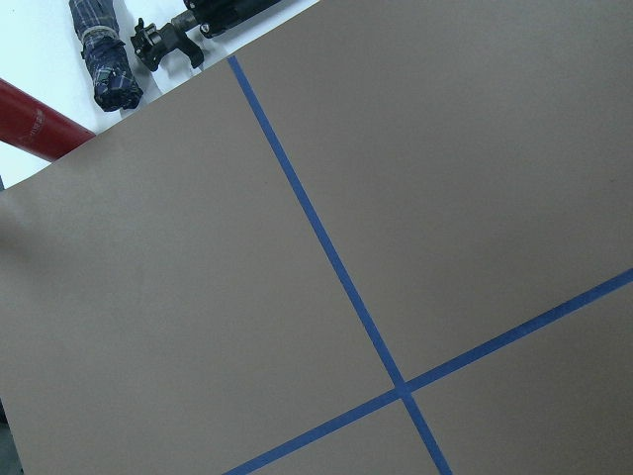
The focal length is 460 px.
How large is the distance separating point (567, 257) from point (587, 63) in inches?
7.43

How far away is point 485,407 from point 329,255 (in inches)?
7.73

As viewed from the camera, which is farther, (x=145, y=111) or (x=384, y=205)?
(x=145, y=111)

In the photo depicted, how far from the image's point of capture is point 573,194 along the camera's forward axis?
0.42m

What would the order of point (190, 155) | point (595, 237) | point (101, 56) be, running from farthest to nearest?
point (101, 56)
point (190, 155)
point (595, 237)

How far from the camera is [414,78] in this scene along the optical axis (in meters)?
0.47

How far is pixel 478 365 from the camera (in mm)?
414

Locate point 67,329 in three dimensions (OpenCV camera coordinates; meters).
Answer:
(-0.272, 0.097, 0.501)

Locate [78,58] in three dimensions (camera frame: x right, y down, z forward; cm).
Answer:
(-34.5, -26.2, 66.4)

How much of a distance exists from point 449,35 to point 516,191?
175mm

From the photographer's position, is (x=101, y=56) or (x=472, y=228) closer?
(x=472, y=228)

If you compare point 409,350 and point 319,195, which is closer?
point 409,350

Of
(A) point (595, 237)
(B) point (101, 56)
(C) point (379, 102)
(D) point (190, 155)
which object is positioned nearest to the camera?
(A) point (595, 237)

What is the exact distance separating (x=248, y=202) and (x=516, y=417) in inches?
12.75

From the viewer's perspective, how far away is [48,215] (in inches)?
20.80

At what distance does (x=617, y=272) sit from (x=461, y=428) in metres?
0.20

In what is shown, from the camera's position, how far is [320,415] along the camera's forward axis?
17.10 inches

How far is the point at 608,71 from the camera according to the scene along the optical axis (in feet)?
1.42

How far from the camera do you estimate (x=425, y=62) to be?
1.539 ft

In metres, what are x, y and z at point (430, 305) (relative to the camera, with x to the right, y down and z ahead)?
(0.106, 0.061, 0.430)

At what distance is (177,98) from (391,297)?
32.3 centimetres

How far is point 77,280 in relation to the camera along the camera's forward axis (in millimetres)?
508

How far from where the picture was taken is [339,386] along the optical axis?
0.43 meters
